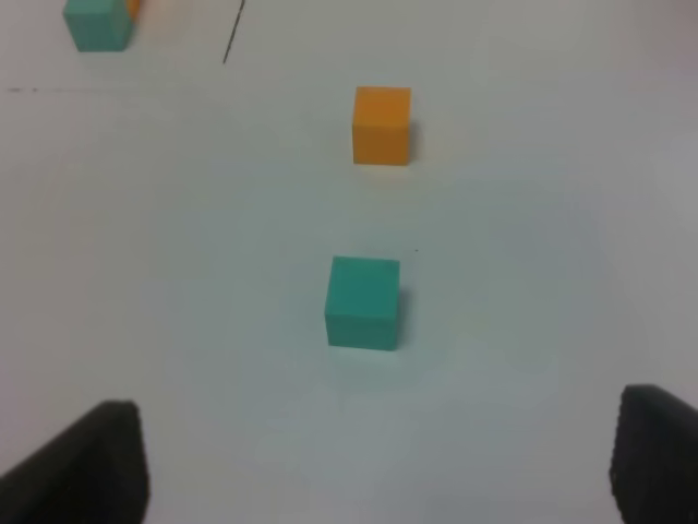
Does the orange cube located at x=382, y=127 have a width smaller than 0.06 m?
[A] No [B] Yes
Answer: B
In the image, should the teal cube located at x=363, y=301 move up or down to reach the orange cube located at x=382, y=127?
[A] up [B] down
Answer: A
